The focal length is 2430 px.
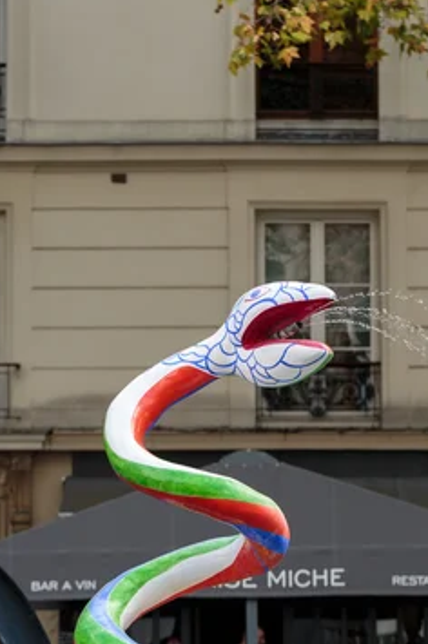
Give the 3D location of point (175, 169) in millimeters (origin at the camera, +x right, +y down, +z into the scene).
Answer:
(-408, -1597, 25474)

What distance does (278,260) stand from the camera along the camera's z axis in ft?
83.8

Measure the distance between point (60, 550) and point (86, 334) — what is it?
29.5 feet

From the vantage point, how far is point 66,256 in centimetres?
2547

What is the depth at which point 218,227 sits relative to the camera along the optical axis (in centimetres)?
2540

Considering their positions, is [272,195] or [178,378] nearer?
[178,378]

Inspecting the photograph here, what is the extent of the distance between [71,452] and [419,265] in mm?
4101

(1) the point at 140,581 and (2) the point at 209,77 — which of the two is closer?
(1) the point at 140,581

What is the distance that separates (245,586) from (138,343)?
31.3ft

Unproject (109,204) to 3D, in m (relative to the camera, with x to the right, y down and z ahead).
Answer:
(-1.09, -1.24, 25.48)

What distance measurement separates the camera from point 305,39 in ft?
62.1

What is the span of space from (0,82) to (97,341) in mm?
2955

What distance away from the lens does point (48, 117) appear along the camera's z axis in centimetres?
2541

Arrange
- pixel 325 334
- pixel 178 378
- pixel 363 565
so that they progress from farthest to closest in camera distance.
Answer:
pixel 325 334 > pixel 363 565 > pixel 178 378

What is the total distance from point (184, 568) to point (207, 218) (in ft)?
52.9

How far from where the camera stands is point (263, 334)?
9.07m

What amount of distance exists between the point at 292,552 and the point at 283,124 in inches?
407

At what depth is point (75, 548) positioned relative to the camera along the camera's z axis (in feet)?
54.1

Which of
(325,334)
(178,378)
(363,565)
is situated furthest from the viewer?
(325,334)

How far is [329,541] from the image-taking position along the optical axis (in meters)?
16.1

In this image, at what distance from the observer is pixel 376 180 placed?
2526 cm

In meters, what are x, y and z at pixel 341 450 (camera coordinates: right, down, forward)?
(1.30, 1.31, 24.73)
